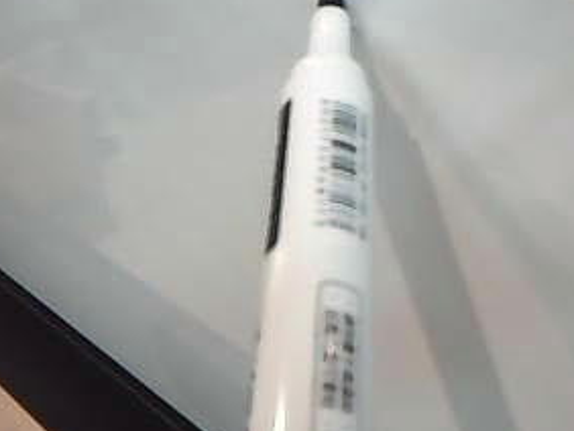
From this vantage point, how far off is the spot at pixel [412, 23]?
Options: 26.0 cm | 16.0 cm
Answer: 16.0 cm
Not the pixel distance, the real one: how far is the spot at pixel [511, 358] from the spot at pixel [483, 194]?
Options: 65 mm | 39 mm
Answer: 39 mm
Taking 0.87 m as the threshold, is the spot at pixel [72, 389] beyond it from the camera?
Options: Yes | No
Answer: No
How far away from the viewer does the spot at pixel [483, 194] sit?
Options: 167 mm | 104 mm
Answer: 167 mm
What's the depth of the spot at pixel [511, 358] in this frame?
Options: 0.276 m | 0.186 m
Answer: 0.186 m
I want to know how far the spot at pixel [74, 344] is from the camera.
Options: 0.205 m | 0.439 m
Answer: 0.439 m
